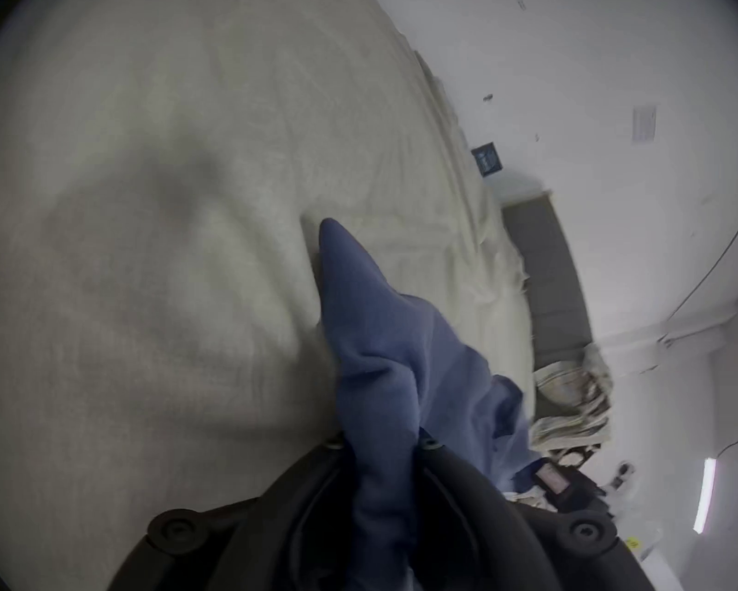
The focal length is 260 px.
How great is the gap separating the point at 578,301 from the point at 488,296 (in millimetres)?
801

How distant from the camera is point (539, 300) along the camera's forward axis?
933 mm

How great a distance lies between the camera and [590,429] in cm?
60.7

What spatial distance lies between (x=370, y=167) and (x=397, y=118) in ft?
0.36

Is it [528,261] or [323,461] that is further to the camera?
[528,261]

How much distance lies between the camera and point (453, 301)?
0.773 feet

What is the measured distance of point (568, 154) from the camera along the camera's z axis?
0.92 metres

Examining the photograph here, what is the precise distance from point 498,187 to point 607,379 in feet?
3.44

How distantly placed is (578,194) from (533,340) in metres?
0.98

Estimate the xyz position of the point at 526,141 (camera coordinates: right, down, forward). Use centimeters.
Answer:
(70.9, -72.3, 93.3)

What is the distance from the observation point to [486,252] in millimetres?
420

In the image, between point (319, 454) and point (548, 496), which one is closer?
point (319, 454)

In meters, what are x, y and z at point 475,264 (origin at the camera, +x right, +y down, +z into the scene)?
(0.147, -0.045, 0.342)

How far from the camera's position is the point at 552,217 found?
104.1 cm

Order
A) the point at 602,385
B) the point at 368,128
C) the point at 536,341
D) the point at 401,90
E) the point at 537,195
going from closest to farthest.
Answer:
the point at 368,128 < the point at 401,90 < the point at 602,385 < the point at 536,341 < the point at 537,195

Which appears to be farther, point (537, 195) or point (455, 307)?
point (537, 195)

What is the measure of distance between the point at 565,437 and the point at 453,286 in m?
0.87

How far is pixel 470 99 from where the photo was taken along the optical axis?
0.82 meters

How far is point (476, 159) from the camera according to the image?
1079 millimetres

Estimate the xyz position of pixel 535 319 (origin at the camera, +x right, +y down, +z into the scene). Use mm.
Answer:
(665, 90, 912)

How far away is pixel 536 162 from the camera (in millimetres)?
1020

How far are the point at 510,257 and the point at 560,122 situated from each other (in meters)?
0.71

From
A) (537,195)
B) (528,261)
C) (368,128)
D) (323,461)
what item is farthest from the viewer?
(537,195)
